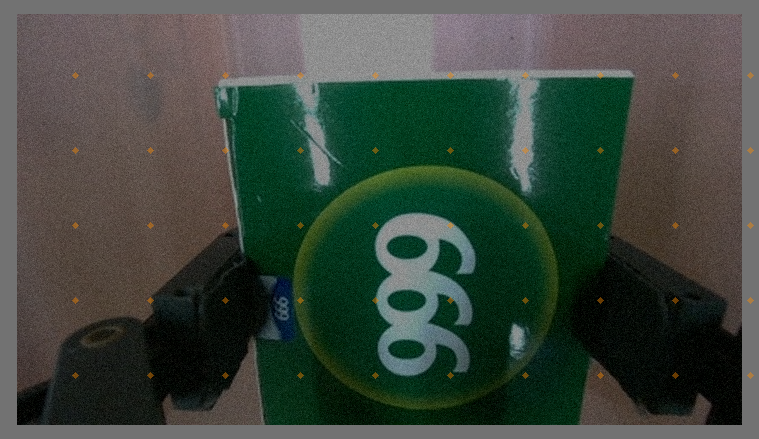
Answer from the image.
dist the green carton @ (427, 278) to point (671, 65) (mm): 178
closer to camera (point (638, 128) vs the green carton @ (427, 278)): green carton @ (427, 278)
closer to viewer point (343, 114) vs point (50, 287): point (343, 114)
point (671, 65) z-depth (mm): 171
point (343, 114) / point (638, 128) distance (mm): 174
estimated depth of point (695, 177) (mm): 184
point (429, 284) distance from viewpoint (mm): 75
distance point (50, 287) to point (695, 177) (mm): 349
